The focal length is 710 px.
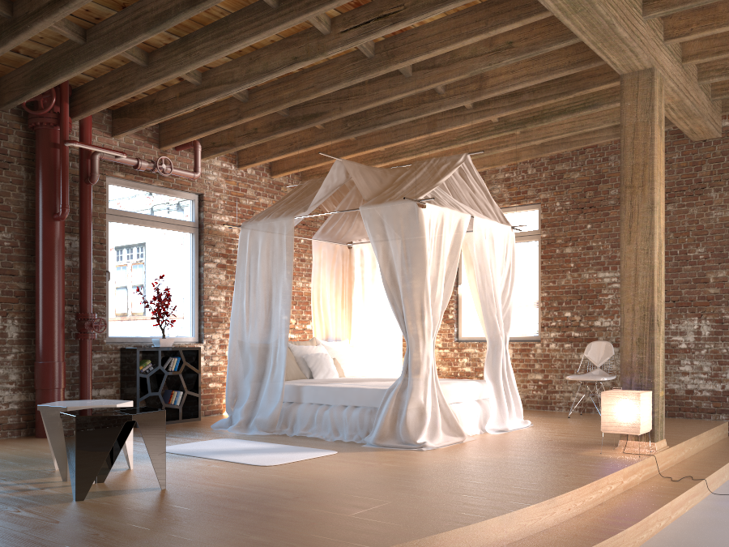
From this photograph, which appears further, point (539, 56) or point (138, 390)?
point (138, 390)

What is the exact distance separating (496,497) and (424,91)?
477 cm

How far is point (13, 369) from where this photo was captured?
22.5 ft

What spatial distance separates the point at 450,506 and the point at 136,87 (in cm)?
480

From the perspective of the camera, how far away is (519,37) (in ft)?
20.6

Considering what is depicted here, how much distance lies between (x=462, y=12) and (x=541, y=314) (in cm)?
436

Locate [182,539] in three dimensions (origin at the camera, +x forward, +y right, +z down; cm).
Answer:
(322, -83, 122)

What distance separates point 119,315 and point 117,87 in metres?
2.43

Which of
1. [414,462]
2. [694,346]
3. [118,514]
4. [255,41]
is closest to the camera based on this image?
[118,514]

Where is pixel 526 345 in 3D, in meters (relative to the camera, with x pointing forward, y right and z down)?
(9.20, 2.11, 0.94)

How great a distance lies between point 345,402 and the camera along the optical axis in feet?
21.4

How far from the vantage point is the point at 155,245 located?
8332 millimetres

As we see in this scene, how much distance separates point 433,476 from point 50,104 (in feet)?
16.3

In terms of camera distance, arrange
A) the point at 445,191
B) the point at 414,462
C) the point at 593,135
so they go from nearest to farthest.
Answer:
the point at 414,462, the point at 445,191, the point at 593,135

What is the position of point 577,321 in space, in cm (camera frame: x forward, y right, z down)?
(880, 266, 59)

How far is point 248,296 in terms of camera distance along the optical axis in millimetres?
7258

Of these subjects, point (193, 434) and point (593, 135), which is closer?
point (193, 434)

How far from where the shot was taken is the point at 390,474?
15.6ft

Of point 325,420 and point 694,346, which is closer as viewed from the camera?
point 325,420

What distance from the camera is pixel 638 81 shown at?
5970 millimetres

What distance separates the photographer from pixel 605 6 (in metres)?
4.96

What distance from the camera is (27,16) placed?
550 centimetres

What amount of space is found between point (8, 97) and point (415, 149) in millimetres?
4457
